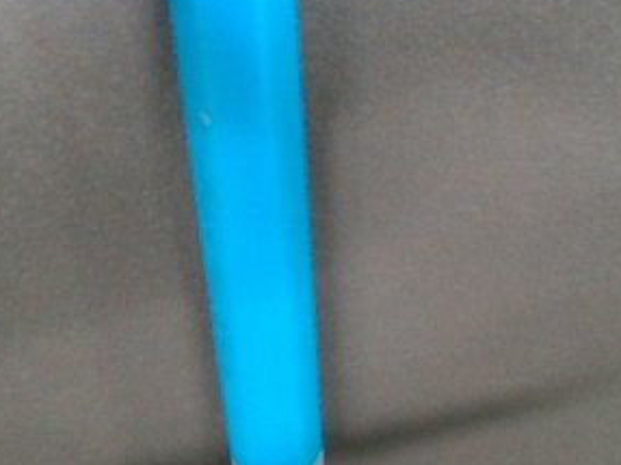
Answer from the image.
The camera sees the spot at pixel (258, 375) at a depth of 128 mm.
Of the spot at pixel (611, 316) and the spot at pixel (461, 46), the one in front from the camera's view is the spot at pixel (461, 46).
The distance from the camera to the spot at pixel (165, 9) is 111 mm.
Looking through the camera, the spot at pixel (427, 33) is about 116 mm away.
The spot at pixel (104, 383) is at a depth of 136 mm.
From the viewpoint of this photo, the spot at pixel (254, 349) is 125 mm away.
